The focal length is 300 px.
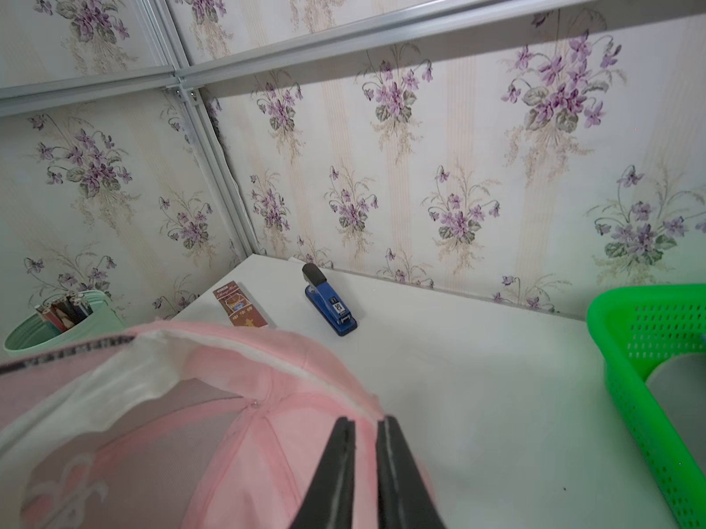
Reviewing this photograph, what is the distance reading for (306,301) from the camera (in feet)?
1.906

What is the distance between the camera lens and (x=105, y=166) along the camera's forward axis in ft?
1.757

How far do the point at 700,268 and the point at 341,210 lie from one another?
1.752 feet

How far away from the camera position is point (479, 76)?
15.18 inches

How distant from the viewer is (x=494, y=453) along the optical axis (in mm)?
318

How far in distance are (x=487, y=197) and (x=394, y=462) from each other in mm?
452

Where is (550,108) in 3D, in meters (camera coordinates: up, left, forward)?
(0.182, -0.248, 0.365)

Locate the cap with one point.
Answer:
(208, 412)

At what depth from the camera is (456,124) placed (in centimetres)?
42.7

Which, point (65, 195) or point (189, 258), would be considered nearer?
point (65, 195)

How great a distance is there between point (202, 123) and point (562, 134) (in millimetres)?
656

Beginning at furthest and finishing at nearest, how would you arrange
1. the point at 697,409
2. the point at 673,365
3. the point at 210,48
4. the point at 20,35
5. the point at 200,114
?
the point at 200,114 > the point at 210,48 > the point at 20,35 > the point at 673,365 > the point at 697,409

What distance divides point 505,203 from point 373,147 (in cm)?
22.9

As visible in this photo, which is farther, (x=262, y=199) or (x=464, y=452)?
(x=262, y=199)

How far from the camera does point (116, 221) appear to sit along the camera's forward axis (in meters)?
0.561

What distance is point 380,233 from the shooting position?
58.6 cm

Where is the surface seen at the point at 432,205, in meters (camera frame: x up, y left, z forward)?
(0.095, -0.137, 0.504)

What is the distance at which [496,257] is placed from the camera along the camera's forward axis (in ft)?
1.600
